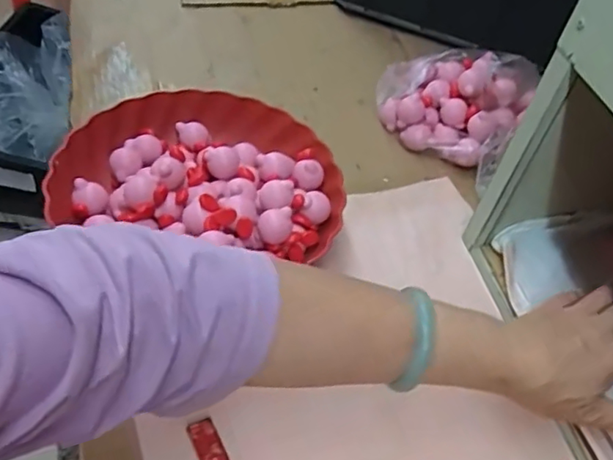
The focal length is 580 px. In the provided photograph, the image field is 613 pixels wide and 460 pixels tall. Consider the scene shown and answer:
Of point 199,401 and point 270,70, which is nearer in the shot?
point 199,401

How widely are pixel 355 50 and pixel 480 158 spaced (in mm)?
234

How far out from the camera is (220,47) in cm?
74.0

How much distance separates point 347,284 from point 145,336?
127mm

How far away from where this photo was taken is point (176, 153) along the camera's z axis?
20.04 inches

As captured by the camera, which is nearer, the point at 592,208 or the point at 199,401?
the point at 199,401

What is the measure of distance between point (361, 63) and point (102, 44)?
0.310 meters

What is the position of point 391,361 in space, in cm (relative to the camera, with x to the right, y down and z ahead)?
(5.2, 8.0, 35.1)

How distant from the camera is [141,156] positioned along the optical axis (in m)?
0.533

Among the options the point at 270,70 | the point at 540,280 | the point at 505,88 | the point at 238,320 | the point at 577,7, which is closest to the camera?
the point at 238,320

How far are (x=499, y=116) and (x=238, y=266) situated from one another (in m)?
0.420

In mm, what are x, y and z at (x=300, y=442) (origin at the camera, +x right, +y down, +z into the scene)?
(-4, 149, 407)

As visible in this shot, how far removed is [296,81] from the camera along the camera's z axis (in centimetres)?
71.9

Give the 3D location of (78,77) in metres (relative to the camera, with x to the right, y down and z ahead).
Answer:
(-0.258, -0.173, 0.658)

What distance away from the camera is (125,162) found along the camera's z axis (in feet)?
1.715

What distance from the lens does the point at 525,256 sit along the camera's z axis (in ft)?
1.697

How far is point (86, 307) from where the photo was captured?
0.247 meters

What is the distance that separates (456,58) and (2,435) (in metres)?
0.578

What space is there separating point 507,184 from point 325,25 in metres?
0.412

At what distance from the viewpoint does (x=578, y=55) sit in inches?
15.30

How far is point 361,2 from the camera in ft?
2.695

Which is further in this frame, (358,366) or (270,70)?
(270,70)

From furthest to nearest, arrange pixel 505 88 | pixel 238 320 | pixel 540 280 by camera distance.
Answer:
1. pixel 505 88
2. pixel 540 280
3. pixel 238 320
